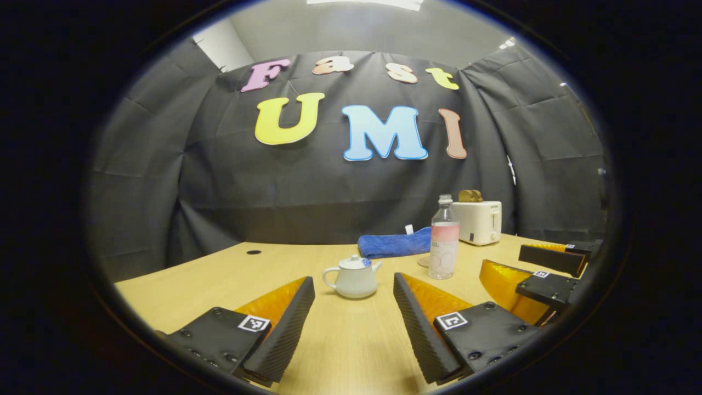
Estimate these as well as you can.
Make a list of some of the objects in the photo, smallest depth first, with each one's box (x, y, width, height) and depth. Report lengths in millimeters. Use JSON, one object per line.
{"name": "white teapot", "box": [322, 255, 60, 43], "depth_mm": 282}
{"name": "clear plastic bottle", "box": [428, 195, 31, 84], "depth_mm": 320}
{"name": "white toaster", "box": [452, 201, 49, 44], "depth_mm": 489}
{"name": "blue towel", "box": [358, 227, 73, 32], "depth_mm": 536}
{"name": "yellow letter U", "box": [254, 93, 71, 52], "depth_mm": 695}
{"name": "blue letter M", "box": [342, 105, 86, 56], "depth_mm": 724}
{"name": "brown letter I", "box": [438, 109, 29, 50], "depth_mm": 734}

